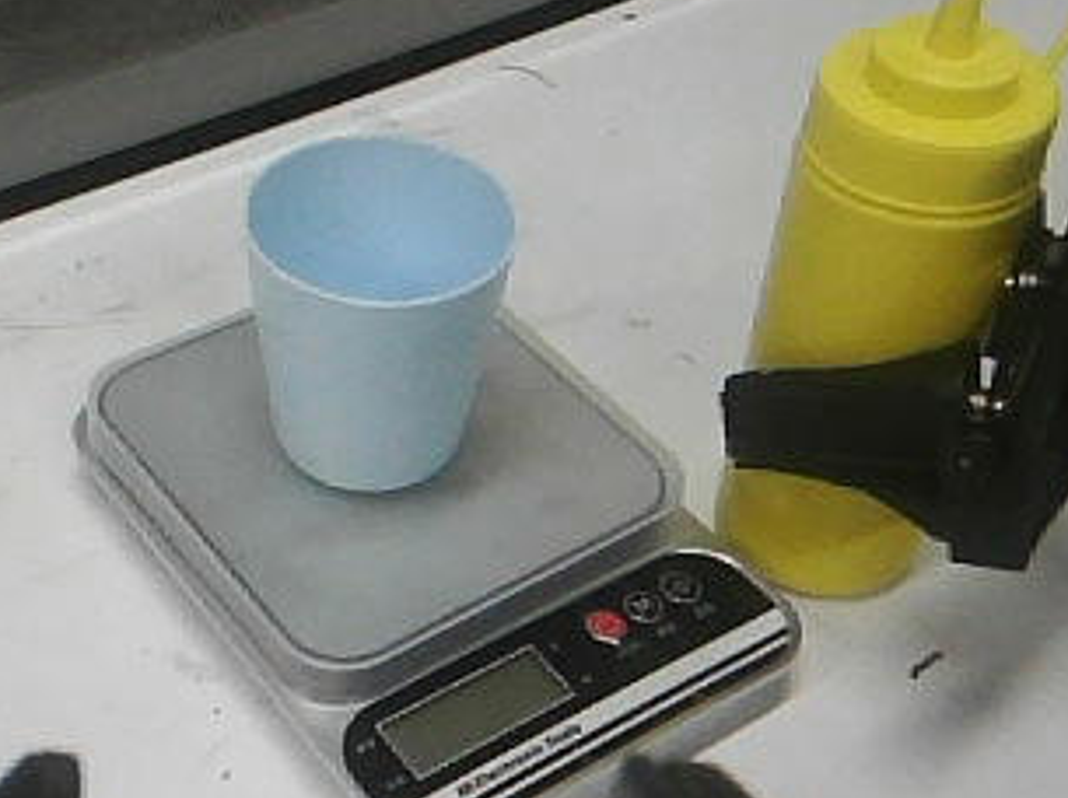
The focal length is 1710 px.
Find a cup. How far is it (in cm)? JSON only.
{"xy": [379, 236], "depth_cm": 50.0}
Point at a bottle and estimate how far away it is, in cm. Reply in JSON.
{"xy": [929, 120], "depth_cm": 42.3}
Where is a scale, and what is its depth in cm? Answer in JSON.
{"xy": [519, 621], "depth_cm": 48.9}
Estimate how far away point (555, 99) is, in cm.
73.6
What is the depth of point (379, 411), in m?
0.471
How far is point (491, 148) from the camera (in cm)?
70.6
